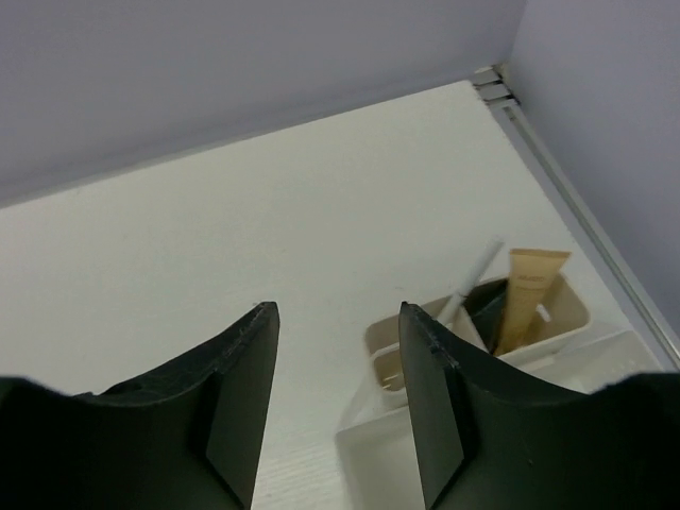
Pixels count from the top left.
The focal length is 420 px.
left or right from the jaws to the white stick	Right.
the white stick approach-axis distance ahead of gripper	5.3 cm.
